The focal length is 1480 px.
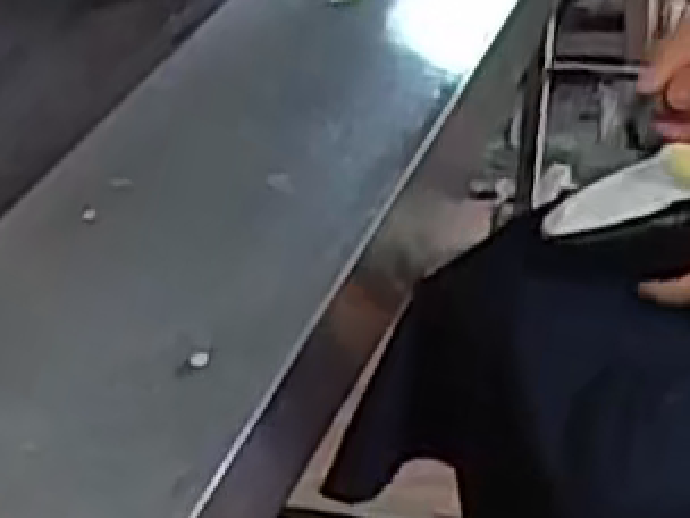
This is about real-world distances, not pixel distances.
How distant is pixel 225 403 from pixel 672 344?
37.3 centimetres

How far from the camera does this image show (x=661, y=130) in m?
1.049

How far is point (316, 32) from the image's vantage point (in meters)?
1.076

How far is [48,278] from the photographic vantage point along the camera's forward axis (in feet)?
2.593

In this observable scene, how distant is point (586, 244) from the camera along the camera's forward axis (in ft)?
3.178

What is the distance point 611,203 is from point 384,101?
0.158 meters

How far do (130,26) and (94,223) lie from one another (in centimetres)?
45.4

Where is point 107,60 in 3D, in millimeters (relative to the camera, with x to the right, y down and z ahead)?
(-195, -162, 1222)

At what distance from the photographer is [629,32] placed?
8.836 feet

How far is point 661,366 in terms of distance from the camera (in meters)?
0.927

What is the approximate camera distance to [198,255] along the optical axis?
81.1 cm

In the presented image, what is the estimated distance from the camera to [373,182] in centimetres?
85.8

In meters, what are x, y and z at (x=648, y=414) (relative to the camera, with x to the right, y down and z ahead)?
(0.190, 0.098, 0.929)

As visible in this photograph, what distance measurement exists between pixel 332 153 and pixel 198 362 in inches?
9.71

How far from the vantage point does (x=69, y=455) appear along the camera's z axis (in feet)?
2.162

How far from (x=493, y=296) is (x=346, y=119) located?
220mm

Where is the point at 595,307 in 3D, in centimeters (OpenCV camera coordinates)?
(15.6, 3.1, 92.6)
